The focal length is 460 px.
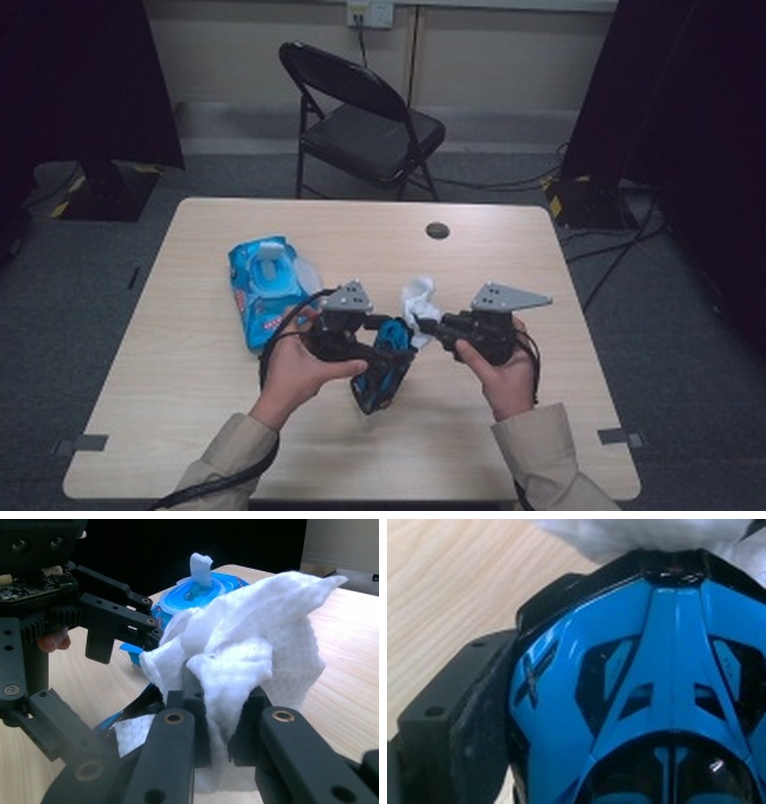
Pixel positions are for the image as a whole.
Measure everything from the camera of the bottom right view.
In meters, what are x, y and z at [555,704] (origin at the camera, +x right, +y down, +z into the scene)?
(-0.003, 0.007, 0.081)

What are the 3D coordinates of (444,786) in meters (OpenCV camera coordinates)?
(-0.019, 0.018, 0.071)

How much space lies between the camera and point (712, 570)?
7.6 cm

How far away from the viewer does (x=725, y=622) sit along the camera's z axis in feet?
0.24

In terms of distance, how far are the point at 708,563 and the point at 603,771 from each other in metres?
0.04

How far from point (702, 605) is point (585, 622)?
20mm

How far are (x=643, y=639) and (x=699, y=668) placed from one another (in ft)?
0.04

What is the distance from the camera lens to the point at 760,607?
7.5 cm

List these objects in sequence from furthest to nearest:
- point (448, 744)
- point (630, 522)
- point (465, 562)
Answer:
point (465, 562) → point (630, 522) → point (448, 744)

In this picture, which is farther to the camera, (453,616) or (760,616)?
(453,616)

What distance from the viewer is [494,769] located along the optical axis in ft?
0.28

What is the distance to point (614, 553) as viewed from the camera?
9.3cm

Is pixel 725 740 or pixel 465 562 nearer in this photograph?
pixel 725 740

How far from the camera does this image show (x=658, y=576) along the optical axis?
77 millimetres

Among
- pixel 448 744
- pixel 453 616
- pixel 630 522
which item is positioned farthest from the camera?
pixel 453 616

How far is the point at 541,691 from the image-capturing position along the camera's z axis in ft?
0.27

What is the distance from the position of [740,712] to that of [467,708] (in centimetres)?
4.5

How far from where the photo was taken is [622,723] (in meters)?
0.08

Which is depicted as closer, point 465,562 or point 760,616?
point 760,616

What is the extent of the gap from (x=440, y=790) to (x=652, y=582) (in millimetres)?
46

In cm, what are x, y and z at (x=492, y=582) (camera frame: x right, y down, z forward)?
(-5.1, -4.9, 28.7)

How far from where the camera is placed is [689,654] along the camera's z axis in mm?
75
